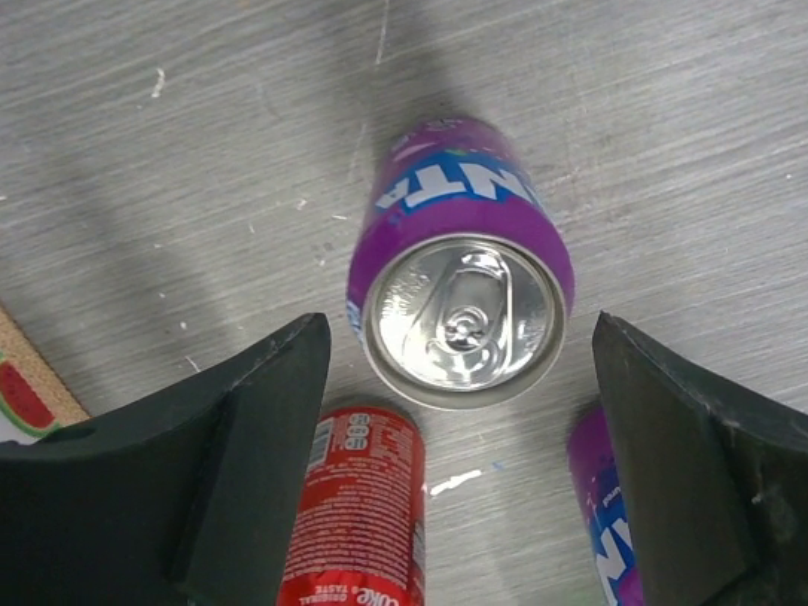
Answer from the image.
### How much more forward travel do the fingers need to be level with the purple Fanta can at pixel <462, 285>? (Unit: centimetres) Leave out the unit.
0.8

